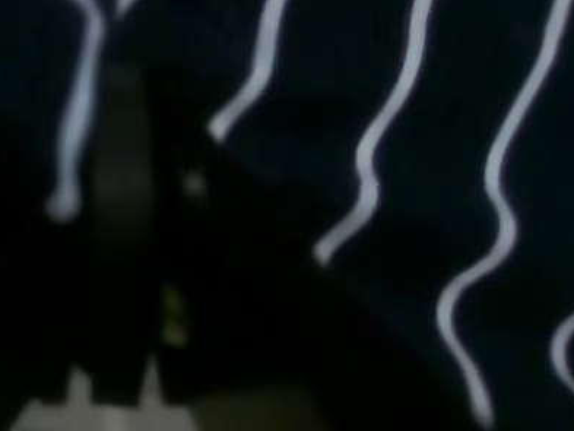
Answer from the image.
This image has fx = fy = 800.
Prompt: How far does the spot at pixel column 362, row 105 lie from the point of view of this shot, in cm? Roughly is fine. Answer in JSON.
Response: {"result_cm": 15}

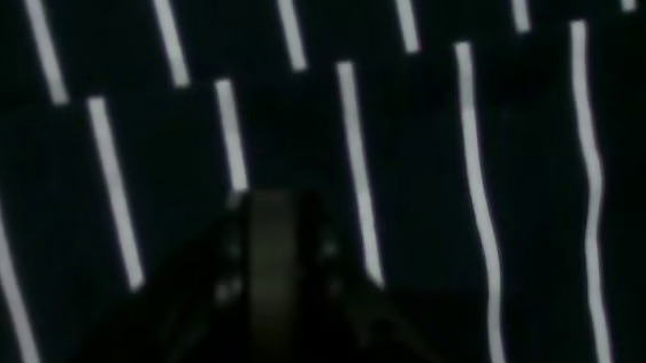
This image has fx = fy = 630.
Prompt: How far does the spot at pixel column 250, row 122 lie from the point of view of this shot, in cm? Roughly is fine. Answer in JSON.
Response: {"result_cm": 15}

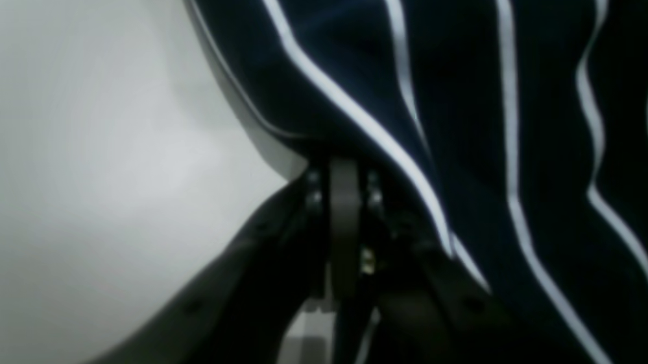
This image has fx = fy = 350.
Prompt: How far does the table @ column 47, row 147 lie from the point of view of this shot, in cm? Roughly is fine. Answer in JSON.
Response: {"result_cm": 14}

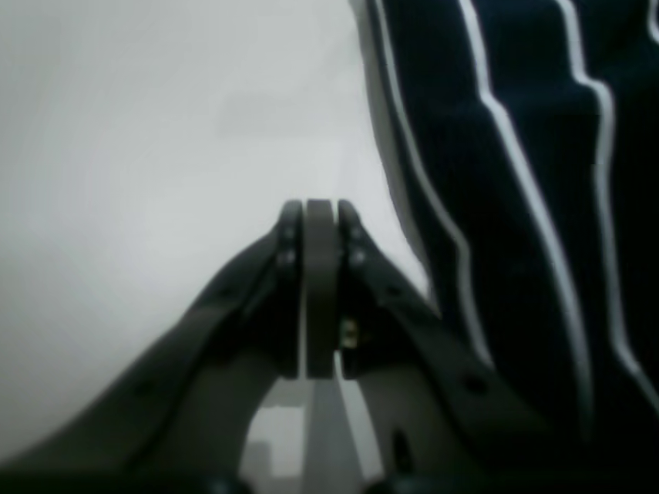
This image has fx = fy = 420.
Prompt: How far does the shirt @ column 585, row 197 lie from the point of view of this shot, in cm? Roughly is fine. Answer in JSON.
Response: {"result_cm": 15}

